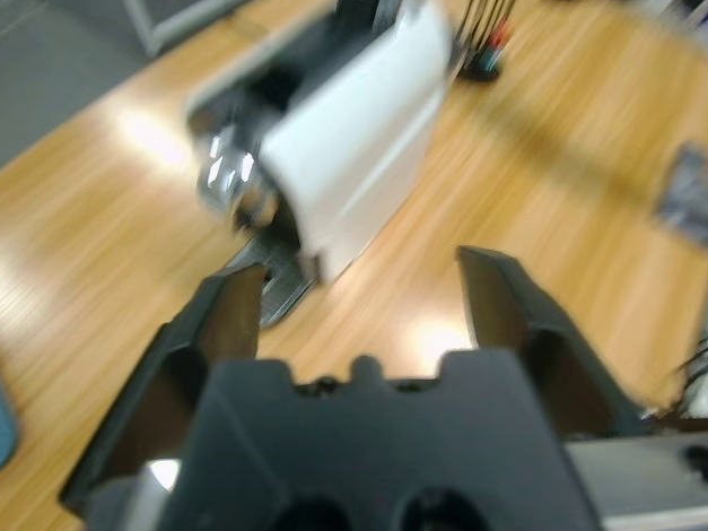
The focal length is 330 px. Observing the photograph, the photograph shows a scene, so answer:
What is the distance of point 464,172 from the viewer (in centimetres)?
47.1

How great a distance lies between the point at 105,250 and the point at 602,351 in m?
0.58

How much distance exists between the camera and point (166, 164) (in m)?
0.44

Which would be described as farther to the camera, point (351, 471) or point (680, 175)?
point (680, 175)

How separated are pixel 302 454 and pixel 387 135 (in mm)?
258

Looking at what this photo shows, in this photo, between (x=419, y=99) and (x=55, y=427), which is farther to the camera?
(x=55, y=427)

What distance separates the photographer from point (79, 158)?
1.422 feet

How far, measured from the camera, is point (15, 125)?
54.96 inches

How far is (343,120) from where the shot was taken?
8.93 inches

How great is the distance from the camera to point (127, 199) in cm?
41.4

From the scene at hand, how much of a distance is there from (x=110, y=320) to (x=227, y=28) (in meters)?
0.48

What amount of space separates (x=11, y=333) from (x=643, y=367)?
68.5 cm

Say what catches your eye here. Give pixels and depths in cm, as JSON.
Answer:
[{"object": "machine", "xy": [352, 141], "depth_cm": 23.5}]

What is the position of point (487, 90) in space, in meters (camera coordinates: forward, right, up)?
(0.545, 0.211, 0.275)

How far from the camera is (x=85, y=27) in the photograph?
168.4cm

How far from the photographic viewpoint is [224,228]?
0.41 meters

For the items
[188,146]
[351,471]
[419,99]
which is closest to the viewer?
[351,471]

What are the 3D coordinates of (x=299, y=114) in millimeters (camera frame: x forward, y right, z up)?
(208, -32, 90)
